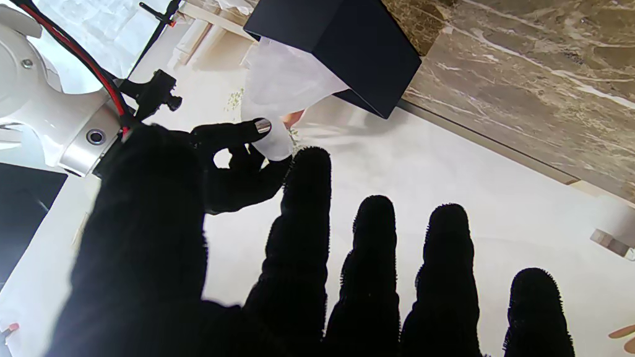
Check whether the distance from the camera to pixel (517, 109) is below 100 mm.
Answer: no
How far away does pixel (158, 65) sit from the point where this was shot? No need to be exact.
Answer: Estimated at 1146 mm.
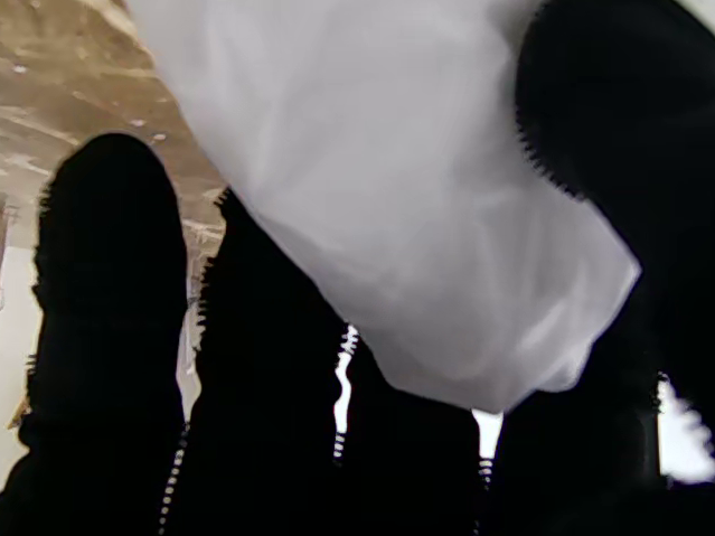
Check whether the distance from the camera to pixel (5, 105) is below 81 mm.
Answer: no
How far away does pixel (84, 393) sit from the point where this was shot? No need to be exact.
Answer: Estimated at 95 mm.
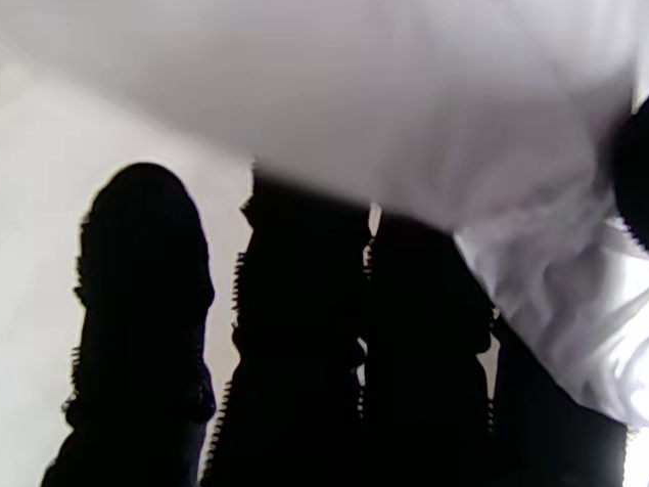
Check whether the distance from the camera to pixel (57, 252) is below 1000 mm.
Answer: yes
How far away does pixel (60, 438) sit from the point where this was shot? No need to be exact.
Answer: Estimated at 652 mm.
